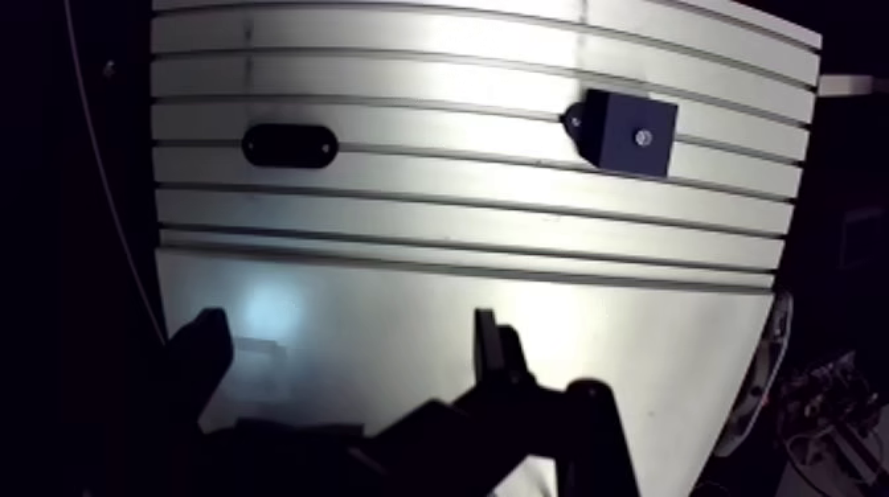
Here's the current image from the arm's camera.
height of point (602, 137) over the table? Roughly 69 millimetres
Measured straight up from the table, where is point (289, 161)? Roughly 19 millimetres
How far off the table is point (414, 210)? Roughly 0 millimetres
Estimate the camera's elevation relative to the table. Roughly 524 millimetres
